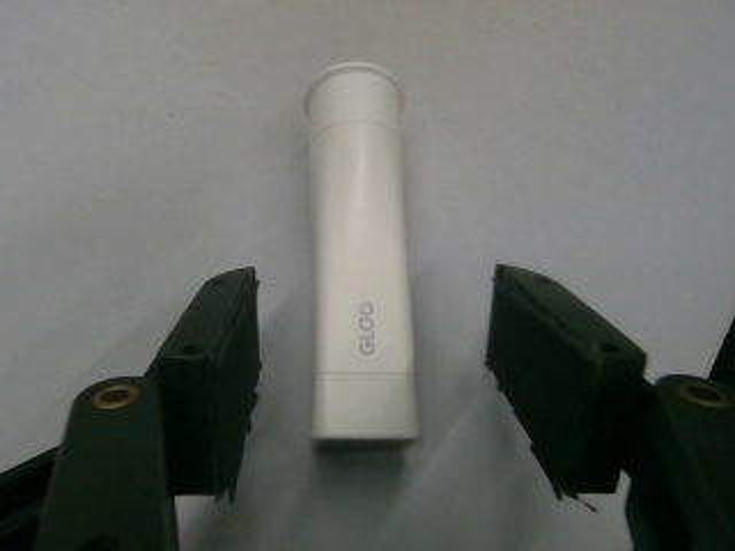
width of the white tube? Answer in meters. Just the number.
0.019
